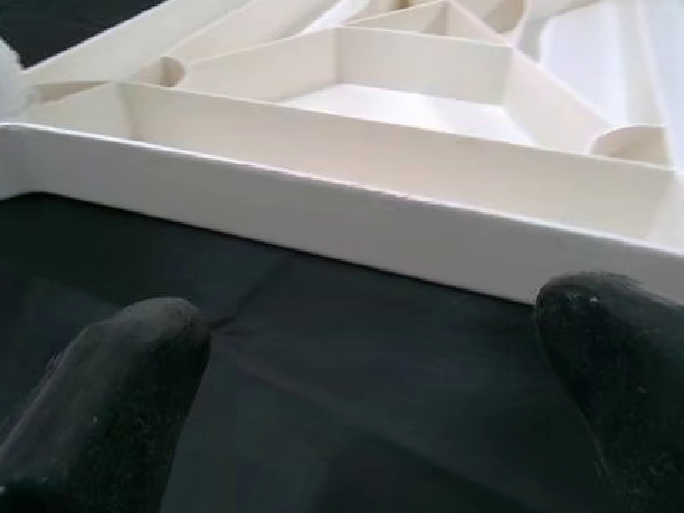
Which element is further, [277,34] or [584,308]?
[277,34]

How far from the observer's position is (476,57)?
0.288 metres

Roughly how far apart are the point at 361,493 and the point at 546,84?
194mm

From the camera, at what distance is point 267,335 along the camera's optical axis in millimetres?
182

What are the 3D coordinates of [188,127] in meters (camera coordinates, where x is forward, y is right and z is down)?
(0.248, -0.066, -0.056)

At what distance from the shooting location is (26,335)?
17.8cm

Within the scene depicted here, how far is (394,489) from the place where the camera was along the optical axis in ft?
0.473

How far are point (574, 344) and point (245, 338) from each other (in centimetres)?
11.2

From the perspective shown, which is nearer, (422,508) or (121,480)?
(121,480)

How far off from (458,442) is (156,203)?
138 mm

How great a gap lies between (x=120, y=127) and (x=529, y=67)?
190mm

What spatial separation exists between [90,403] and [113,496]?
1.1cm

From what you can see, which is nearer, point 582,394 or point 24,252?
point 582,394

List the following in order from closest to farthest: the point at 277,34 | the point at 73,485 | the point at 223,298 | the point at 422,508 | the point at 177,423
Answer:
1. the point at 73,485
2. the point at 177,423
3. the point at 422,508
4. the point at 223,298
5. the point at 277,34

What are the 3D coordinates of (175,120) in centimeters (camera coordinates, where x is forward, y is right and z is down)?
(25.0, -7.2, -5.9)

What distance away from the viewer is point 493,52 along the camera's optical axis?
0.932 feet

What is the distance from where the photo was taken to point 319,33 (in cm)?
30.3

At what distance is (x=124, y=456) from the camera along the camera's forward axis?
0.066 metres

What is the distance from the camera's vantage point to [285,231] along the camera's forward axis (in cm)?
20.1

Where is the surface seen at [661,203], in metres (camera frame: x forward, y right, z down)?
(0.187, 0.102, -0.017)

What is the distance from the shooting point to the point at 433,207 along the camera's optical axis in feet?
0.563

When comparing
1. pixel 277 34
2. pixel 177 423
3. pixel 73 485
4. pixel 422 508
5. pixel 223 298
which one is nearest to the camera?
pixel 73 485
